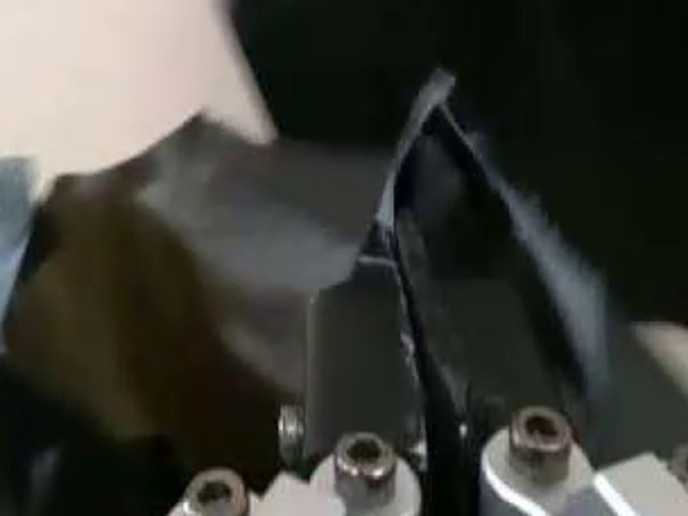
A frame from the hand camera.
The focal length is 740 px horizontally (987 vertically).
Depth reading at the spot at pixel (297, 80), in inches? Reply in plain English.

Maybe 14.7 in.

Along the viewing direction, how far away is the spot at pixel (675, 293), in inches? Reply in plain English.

The depth is 15.2 in.

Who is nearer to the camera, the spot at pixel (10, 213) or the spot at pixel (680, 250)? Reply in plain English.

The nearer one is the spot at pixel (10, 213).

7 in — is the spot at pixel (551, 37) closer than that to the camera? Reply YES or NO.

NO

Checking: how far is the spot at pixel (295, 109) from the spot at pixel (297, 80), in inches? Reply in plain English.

0.5 in or so.

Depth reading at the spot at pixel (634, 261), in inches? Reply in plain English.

It's about 15.2 in away.

